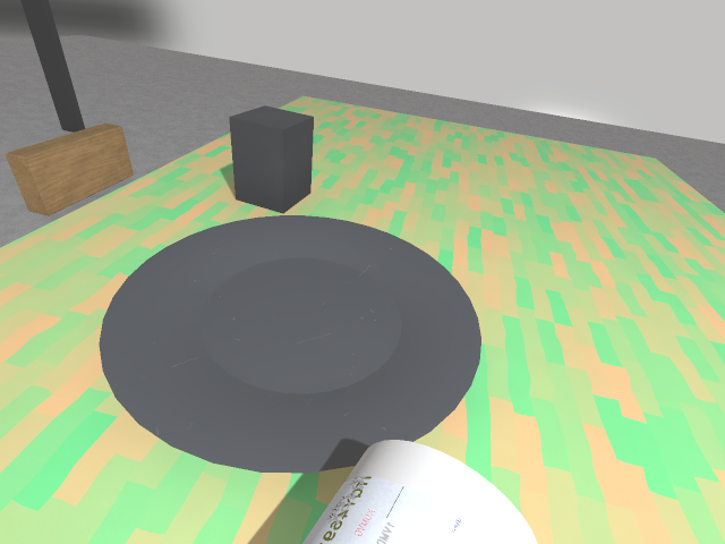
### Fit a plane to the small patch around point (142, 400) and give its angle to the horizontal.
12 deg

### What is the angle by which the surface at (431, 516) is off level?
6 deg

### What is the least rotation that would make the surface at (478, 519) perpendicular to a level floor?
76 deg

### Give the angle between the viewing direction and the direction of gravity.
55 deg

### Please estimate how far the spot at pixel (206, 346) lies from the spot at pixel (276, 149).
7.2 inches

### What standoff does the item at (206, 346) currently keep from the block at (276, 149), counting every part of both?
1.3 inches

